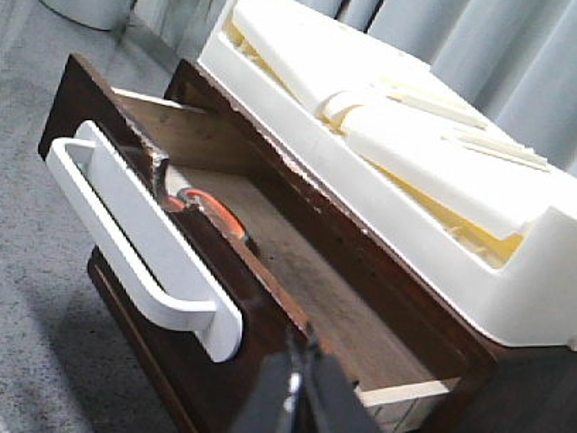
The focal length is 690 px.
Estimate the real-world distance between the drawer @ x=321, y=287 and the dark wooden box @ x=563, y=412.
Approximately 181 millimetres
Is it more than 500 millimetres from the camera to the scissors @ x=204, y=205? Yes or no?
No
Say the depth of the drawer @ x=321, y=287.
Approximately 508 millimetres
Give me the direct distance from the scissors @ x=204, y=205 to the white handle @ x=143, y=238.
Approximately 41 millimetres
I'd like the distance from the camera to the dark wooden box @ x=563, y=412.
Approximately 417 millimetres
Which one is closer to the lens, pixel x=201, y=323 or pixel x=64, y=38, in this image?
Pixel x=201, y=323
Is the white handle @ x=143, y=238 less than 800 millimetres away from where the picture was taken? Yes or no?
Yes
